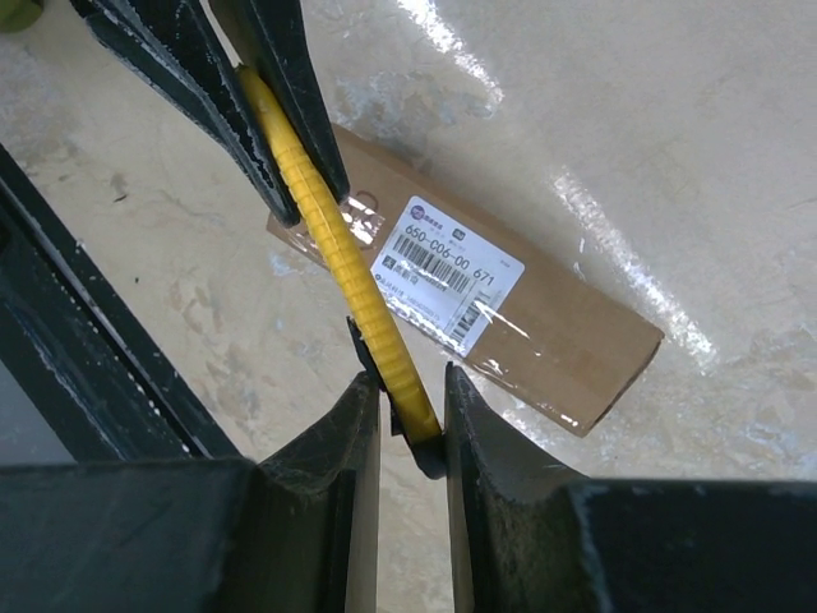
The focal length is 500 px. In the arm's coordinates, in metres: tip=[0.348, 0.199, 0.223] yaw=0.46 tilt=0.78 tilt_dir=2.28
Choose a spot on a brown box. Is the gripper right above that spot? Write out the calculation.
Brown box: pixel (559, 344)
Going straight down, the gripper lands at: (413, 374)
Error right in the image ~ 0.047 m
Error up in the image ~ -0.014 m (measured in the arm's xy plane; from this camera angle, the point appears above the landing spot)
Image right, in the arm's axes = (cos(yaw), sin(yaw)) = (cos(0.46), sin(0.46)) = (0.896, 0.444)
Image up, in the arm's axes = (-sin(yaw), cos(yaw)) = (-0.444, 0.896)
Move = error right * image right + error up * image up = 0.047 * (0.896, 0.444) + (-0.014) * (-0.444, 0.896) = (0.048, 0.008) m
New position = tip + move = (0.348, 0.199) + (0.048, 0.008) = (0.396, 0.207) m
Distance to move = sqrt(0.048**2 + 0.008**2) = 0.049 m
Lined up (within 0.02 m)? 0.049 >= 0.02, so no
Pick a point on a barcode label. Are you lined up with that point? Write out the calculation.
Barcode label: pixel (441, 273)
Going straight down, the gripper lands at: (413, 374)
Error right in the image ~ -0.020 m (measured in the arm's xy plane; from this camera angle, the point appears right of the landing spot)
Error up in the image ~ 0.023 m
Image right, in the arm's axes = (cos(yaw), sin(yaw)) = (cos(0.46), sin(0.46)) = (0.896, 0.444)
Image up, in the arm's axes = (-sin(yaw), cos(yaw)) = (-0.444, 0.896)
Move = error right * image right + error up * image up = -0.020 * (0.896, 0.444) + 0.023 * (-0.444, 0.896) = (-0.028, 0.012) m
New position = tip + move = (0.348, 0.199) + (-0.028, 0.012) = (0.320, 0.211) m
Distance to move = sqrt((-0.028)**2 + 0.012**2) = 0.030 m
Lined up (within 0.02 m)? 0.030 >= 0.02, so no
